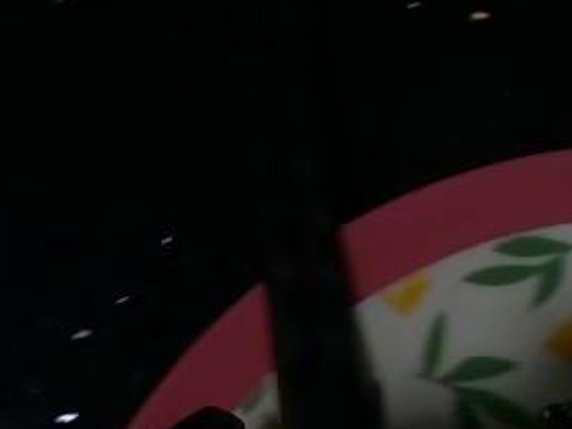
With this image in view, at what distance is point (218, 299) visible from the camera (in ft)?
0.530

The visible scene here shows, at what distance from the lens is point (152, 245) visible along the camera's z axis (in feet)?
0.557

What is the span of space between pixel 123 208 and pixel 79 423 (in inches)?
1.91

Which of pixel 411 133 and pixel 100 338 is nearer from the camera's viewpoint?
pixel 100 338

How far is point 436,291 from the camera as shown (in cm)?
14.8

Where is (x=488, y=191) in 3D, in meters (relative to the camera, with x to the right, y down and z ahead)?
(0.038, -0.004, 0.155)

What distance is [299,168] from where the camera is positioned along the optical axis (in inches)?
6.70

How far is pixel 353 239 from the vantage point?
0.501 ft

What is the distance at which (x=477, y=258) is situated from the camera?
0.151 metres

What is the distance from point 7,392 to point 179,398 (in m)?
0.037

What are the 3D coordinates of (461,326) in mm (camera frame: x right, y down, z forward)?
(31, 20, 145)

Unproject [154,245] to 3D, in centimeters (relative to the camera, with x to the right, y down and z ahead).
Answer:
(-2.6, 0.6, 17.0)

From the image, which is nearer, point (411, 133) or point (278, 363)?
point (278, 363)

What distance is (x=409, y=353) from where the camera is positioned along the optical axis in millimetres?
143

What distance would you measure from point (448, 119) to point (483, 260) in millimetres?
49

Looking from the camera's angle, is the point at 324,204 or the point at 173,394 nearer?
the point at 173,394

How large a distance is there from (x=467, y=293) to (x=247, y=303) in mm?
39

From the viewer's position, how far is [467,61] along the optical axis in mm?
201

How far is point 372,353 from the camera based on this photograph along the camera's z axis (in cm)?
14.3

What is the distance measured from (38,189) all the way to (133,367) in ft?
0.161
